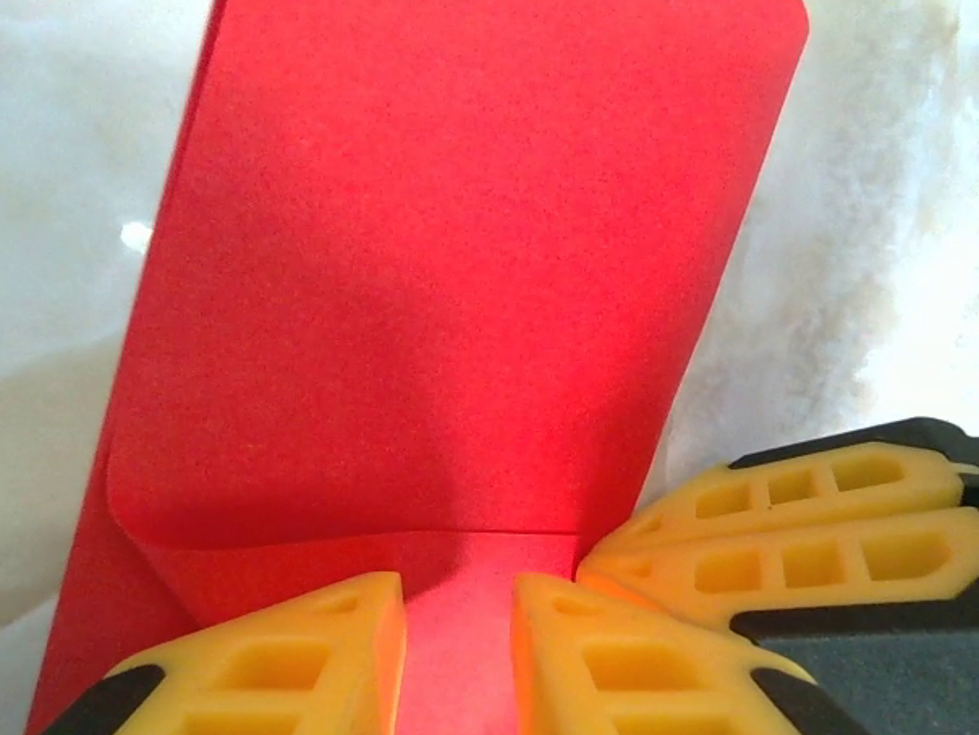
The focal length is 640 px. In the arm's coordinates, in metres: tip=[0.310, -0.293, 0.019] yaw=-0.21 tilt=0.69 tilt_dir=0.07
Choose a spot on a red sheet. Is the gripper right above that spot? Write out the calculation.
Red sheet: at (455, 201)
Going straight down, the gripper lands at: (431, 582)
Error right in the picture ≈ 0.004 m
Error up in the picture ≈ 0.057 m
Picture right, in the arm's axes = (cos(yaw), sin(yaw)) = (cos(-0.21), sin(-0.21)) = (0.978, -0.208)
Picture up, in the arm's axes = (-sin(yaw), cos(yaw)) = (0.208, 0.978)
Move = error right · picture right + error up · picture up = 0.004 · (0.978, -0.208) + 0.057 · (0.208, 0.978) = (0.016, 0.055) m
Goal = tip + move = (0.310, -0.293) + (0.016, 0.055) = (0.326, -0.238) m
Distance to move = √(0.016² + 0.055²) = 0.057 m
Lined up (within 0.02 m)? 0.057 ≥ 0.02, so no
